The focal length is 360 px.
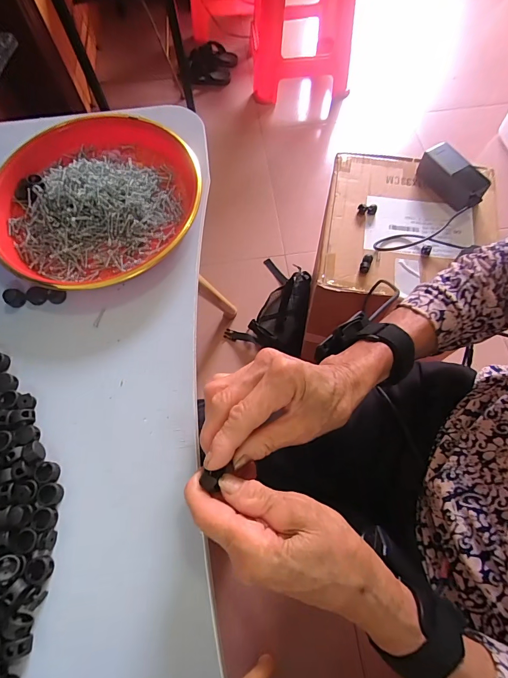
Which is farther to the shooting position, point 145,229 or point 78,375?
point 145,229

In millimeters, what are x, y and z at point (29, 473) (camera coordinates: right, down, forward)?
(-180, 108, 287)

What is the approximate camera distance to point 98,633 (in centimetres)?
25.3

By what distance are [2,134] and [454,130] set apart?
1.73 m

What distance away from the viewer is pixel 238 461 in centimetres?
25.2

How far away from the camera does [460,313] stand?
33.4 centimetres

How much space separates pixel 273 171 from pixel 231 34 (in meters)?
0.92

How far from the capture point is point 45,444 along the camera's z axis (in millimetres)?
303

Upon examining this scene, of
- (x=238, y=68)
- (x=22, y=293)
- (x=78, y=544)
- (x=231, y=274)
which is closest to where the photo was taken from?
(x=78, y=544)

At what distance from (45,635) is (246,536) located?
17.3 cm

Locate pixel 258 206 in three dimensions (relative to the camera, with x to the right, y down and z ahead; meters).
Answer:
(0.017, -0.477, 1.287)

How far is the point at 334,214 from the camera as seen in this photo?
27.44 inches

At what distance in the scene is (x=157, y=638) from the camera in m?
0.25

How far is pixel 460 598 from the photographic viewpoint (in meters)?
0.31

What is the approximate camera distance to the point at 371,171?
0.75m

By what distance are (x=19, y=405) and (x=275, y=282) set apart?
3.035 ft

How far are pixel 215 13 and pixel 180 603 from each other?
87.58 inches

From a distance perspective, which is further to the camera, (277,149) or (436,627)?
(277,149)

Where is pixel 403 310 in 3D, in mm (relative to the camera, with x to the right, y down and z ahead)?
(144, -28, 346)

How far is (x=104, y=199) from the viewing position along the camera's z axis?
0.36 m

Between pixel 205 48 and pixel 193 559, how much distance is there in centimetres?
210.8

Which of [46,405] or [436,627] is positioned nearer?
[436,627]

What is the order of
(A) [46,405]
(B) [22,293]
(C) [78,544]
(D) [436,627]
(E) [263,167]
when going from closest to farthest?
(D) [436,627], (C) [78,544], (A) [46,405], (B) [22,293], (E) [263,167]
